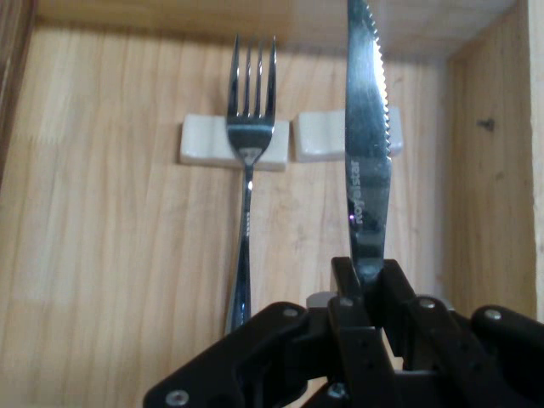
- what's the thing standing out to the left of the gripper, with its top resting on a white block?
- a metal fork
- Depth of the spot at (513, 88) from the viewer?
- 0.314 m
- Range to the open wooden drawer at (101, 220)?
- 0.350 m
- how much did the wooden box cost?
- can't tell from the photo
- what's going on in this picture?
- a black robot gripper is holding a serrated knife over a wooden box or drawer, where a fork rests on one of two white blocks.
- Depth of the spot at (3, 216) minus depth of the steel knife at (365, 144)?
- 0.172 m
- Along the viewing direction, how far away is the fork at (246, 161)?
- 0.346 m
